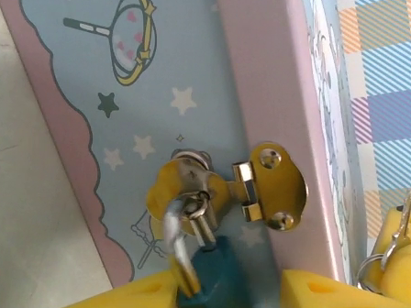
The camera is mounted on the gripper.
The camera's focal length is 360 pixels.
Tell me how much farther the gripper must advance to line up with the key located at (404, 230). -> 25 mm
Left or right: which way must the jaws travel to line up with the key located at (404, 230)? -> right
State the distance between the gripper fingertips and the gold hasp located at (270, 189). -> 30 mm
